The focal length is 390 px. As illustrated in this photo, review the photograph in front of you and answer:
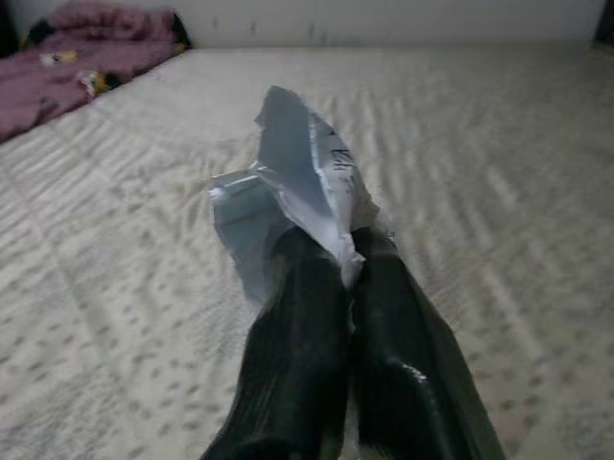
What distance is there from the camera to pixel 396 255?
0.242 ft

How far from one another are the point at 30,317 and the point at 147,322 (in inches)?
3.68

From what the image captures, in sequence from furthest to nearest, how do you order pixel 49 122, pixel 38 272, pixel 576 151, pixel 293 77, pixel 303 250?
pixel 293 77 > pixel 49 122 > pixel 576 151 > pixel 38 272 > pixel 303 250

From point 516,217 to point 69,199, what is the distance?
1.658 feet

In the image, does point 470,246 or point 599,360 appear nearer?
point 599,360

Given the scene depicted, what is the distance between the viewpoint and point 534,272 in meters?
0.335

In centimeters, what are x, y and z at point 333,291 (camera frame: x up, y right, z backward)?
(-1.1, 0.5, -6.5)

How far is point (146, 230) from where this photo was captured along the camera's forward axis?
404 mm

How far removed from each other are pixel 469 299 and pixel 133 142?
545mm

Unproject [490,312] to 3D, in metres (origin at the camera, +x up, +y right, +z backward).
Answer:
(-0.065, 0.139, -0.295)

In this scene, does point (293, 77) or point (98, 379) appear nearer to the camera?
point (98, 379)

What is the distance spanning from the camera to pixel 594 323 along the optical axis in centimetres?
28.6

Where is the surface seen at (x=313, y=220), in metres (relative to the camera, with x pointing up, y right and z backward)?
(0.001, 0.001, -0.081)

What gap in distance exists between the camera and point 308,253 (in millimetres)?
72

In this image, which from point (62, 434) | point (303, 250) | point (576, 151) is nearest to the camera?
point (303, 250)

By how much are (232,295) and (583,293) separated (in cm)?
28.0

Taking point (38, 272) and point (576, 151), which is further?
point (576, 151)

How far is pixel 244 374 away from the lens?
63mm

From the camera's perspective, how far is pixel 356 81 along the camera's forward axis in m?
0.908

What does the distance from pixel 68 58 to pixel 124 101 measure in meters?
0.433

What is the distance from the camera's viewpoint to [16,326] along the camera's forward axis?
0.968ft

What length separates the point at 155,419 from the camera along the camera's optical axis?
229 millimetres

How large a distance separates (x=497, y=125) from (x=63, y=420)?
2.245 ft
